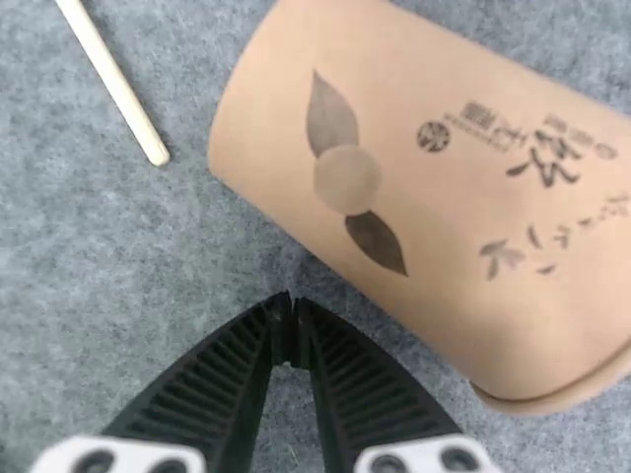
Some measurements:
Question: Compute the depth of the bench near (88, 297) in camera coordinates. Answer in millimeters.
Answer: 125 millimeters

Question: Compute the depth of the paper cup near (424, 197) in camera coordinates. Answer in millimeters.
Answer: 80 millimeters

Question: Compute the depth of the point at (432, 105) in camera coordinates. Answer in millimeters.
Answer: 79 millimeters

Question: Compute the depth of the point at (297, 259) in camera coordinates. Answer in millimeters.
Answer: 135 millimeters

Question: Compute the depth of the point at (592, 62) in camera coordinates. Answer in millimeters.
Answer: 150 millimeters

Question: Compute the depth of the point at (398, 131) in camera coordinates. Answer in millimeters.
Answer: 80 millimeters

